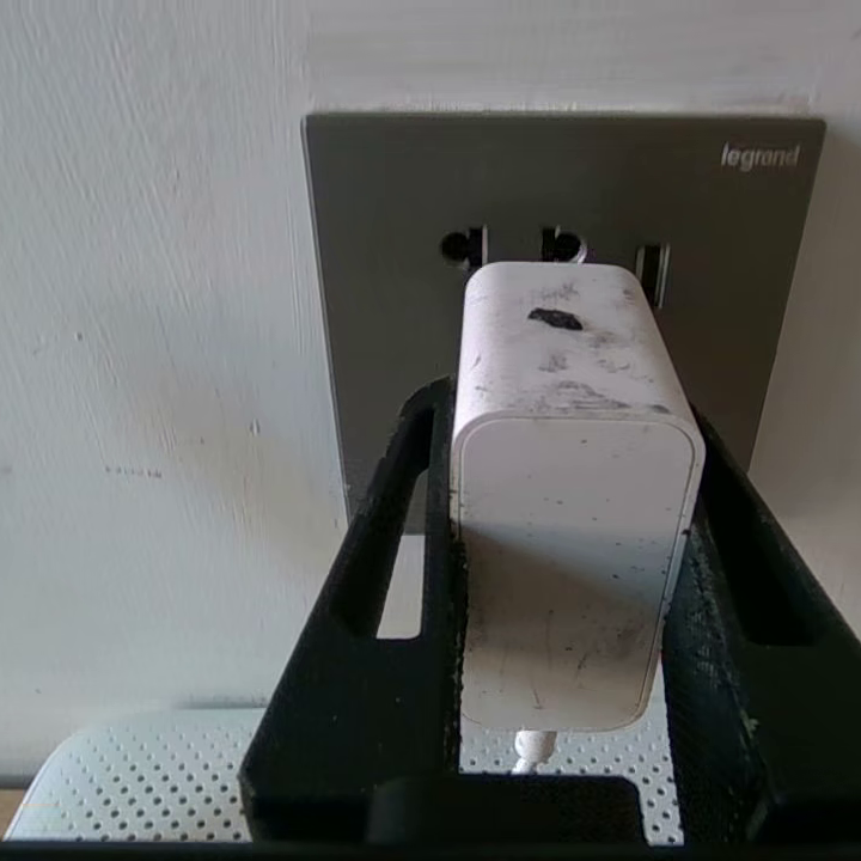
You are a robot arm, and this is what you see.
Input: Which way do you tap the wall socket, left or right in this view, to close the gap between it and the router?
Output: Left
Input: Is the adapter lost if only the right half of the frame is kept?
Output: No
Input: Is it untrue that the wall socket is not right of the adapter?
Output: No
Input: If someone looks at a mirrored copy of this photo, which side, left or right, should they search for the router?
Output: Right
